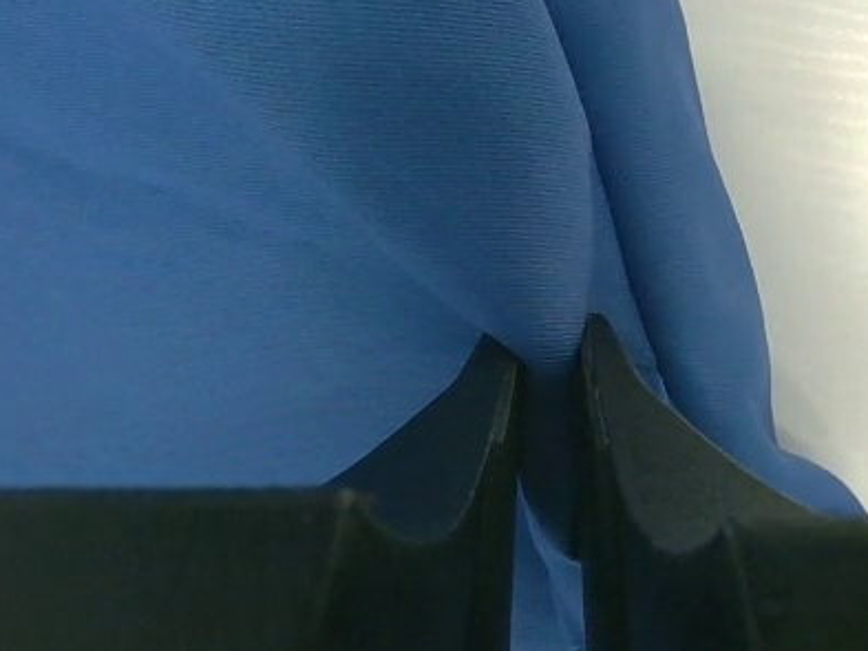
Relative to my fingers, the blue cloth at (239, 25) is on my left.
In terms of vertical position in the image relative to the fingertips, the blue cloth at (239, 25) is further up.
